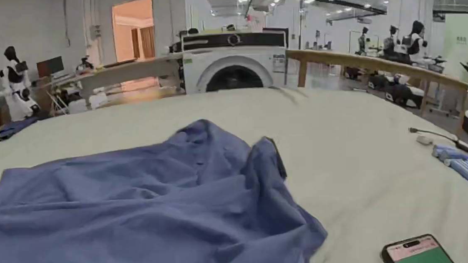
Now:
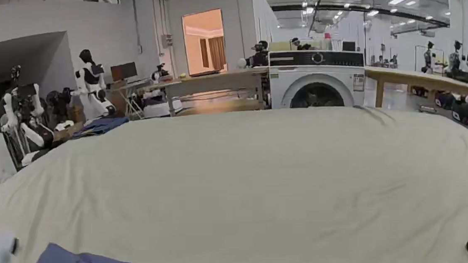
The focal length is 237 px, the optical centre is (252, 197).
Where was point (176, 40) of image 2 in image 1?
[104, 31]
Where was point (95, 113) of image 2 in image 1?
[20, 114]
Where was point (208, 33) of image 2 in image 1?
[140, 23]
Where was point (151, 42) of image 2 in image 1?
[79, 34]
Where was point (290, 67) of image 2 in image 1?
[205, 50]
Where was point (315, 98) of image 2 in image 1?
[236, 82]
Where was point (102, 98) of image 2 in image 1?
[26, 97]
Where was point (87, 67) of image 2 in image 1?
[11, 65]
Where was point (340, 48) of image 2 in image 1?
[260, 29]
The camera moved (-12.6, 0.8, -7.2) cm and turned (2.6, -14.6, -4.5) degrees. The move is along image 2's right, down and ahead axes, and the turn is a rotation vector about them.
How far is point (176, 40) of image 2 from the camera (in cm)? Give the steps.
Match in image 1: (104, 31)
Lens distortion: too large to triangulate
Depth by eye ≈ 537.7 cm
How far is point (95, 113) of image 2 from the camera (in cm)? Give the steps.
Match in image 1: (20, 114)
Lens distortion: too large to triangulate
Depth by eye ≈ 329.4 cm
